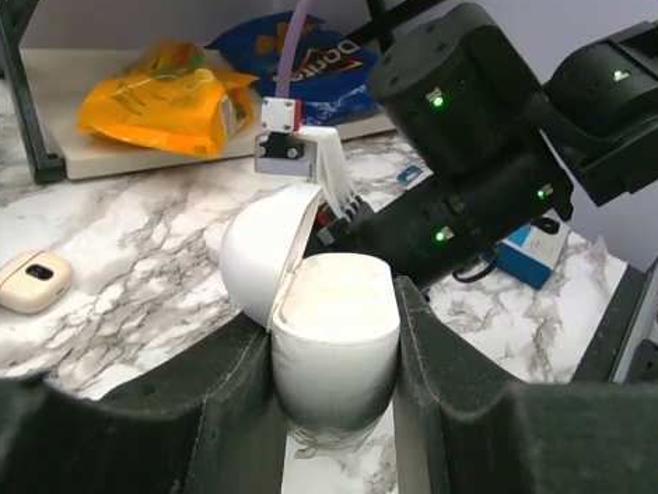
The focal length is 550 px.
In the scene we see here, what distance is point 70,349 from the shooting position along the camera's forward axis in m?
0.408

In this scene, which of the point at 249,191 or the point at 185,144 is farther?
the point at 249,191

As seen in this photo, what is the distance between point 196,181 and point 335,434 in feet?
1.733

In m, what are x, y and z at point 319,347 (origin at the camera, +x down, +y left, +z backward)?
(0.017, 0.001, -0.092)

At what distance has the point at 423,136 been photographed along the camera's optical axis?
0.895ft

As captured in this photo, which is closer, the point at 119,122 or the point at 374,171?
the point at 119,122

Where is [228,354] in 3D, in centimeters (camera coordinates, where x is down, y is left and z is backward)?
(1.8, 1.6, -9.3)

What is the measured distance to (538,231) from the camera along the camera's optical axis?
64.0 centimetres

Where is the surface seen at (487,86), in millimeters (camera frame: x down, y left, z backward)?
(-79, -78, -262)

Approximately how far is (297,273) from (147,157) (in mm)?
495

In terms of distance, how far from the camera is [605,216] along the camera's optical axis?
2.454ft

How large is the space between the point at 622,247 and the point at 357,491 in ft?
1.868

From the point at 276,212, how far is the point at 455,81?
175mm

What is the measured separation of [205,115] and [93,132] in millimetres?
120

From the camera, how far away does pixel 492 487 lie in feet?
0.155

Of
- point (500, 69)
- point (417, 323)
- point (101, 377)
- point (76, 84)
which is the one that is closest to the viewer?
point (417, 323)

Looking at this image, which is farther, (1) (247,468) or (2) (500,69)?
(2) (500,69)

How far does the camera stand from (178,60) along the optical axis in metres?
0.581

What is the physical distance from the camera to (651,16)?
2.032 ft

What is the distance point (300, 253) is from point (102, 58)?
69.1 centimetres

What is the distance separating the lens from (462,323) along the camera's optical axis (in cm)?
53.1

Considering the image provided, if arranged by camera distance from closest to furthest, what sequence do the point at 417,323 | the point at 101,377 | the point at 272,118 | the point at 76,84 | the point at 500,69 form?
the point at 417,323 → the point at 500,69 → the point at 272,118 → the point at 101,377 → the point at 76,84

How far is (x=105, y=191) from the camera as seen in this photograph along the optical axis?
54.8 centimetres
